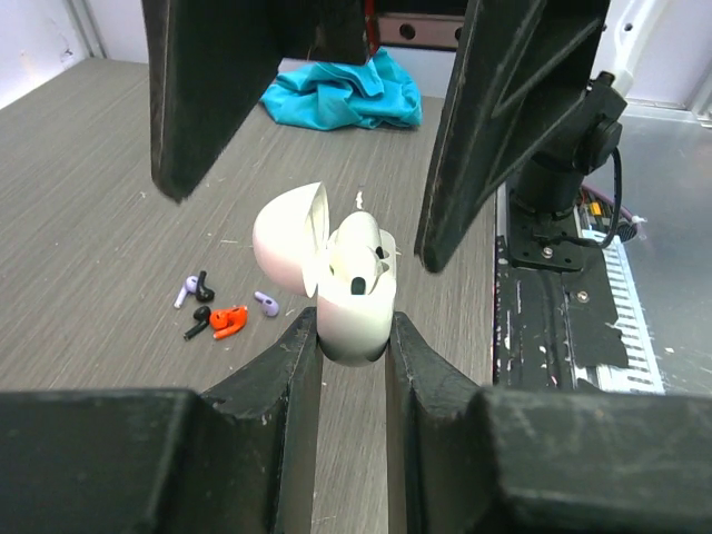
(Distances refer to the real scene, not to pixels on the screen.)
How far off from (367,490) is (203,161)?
238 millimetres

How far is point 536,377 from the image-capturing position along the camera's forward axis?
343 mm

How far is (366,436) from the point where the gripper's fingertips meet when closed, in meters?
0.191

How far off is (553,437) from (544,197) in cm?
45.7

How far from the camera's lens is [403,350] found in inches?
4.07

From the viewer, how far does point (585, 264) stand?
0.425 m

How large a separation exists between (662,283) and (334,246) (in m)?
0.421

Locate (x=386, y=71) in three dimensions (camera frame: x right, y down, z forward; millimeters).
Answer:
(44, -285, 629)

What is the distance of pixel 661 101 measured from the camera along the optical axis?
2.147 feet

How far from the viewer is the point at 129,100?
651mm

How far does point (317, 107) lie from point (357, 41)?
1.501 feet

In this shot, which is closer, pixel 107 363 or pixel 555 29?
pixel 555 29

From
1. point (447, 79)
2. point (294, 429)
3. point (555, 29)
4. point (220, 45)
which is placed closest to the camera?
point (294, 429)

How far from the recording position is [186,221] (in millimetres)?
464

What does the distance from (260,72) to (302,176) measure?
36.8 cm

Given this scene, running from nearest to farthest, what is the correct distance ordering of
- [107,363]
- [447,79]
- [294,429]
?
[294,429] → [107,363] → [447,79]

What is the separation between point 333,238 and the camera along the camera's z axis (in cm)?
12.0

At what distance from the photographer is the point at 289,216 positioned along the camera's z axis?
11.2 centimetres

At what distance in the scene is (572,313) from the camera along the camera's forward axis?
38.4 cm

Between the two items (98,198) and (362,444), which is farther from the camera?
(98,198)

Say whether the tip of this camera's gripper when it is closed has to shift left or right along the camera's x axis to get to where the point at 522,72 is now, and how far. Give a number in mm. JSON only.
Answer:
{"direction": "right", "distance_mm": 44}

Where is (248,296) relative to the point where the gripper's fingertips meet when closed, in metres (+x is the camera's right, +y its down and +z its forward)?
(-0.095, 0.008, 0.246)

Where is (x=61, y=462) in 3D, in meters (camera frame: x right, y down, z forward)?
(-0.021, 0.014, 0.031)

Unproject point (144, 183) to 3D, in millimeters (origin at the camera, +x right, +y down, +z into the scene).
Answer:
(-249, -101, 510)

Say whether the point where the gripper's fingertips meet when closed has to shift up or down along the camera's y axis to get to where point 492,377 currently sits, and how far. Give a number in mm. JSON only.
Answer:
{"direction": "down", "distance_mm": 69}

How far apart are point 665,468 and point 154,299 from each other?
41.4 cm

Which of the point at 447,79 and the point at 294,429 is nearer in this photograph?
the point at 294,429
